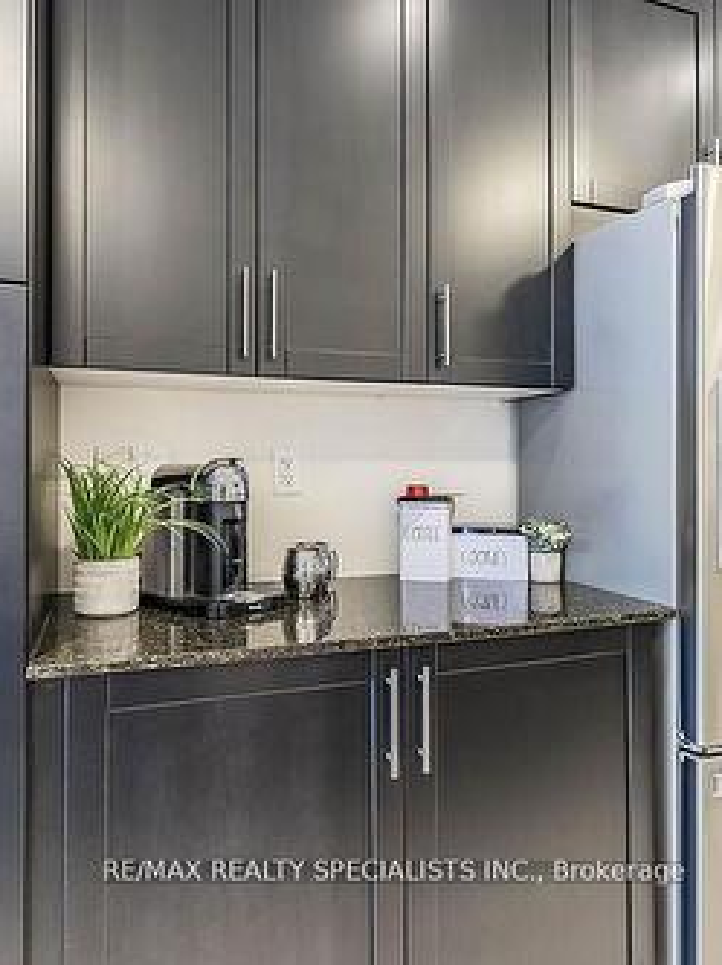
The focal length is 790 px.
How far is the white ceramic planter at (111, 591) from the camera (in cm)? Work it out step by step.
Opposite edges: (73, 588), (140, 588)
True size ≈ 13.5 cm
Size in the image = 140 - 73 = 67 px
Distance = focal length * true size / size in the image = 790 * 13.5 / 67 = 159.2 cm
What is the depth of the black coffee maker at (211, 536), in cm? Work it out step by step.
Opposite edges: (212, 458), (211, 616)
True size ≈ 34.0 cm
Size in the image = sqrt((212 - 211)^2 + (616 - 458)^2) = 158 px
Distance = focal length * true size / size in the image = 790 * 34.0 / 158 = 170.0 cm
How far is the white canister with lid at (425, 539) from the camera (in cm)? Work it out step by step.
Opposite edges: (424, 484), (421, 583)
True size ≈ 25.4 cm
Size in the image = sqrt((424 - 421)^2 + (583 - 484)^2) = 99 px
Distance = focal length * true size / size in the image = 790 * 25.4 / 99 = 202.7 cm
